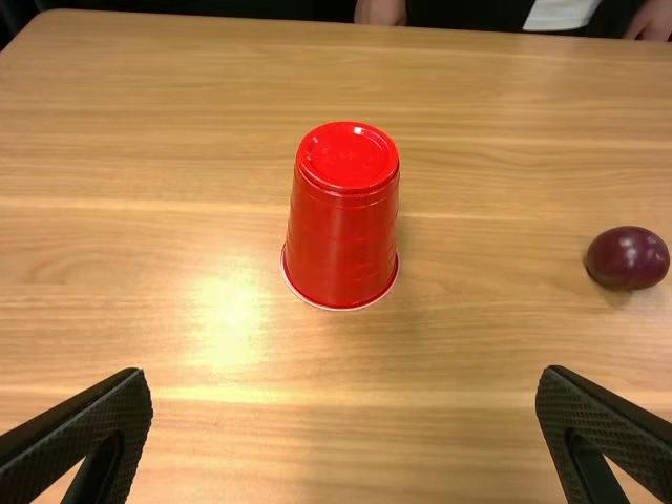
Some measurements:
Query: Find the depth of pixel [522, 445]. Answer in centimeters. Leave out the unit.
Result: 26.0
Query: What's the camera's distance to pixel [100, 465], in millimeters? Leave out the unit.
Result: 66
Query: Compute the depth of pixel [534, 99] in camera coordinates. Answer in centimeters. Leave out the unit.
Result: 48.9
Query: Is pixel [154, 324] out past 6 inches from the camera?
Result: Yes
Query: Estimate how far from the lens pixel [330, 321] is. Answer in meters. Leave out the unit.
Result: 0.305
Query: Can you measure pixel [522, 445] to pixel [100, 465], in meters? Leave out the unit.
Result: 0.265
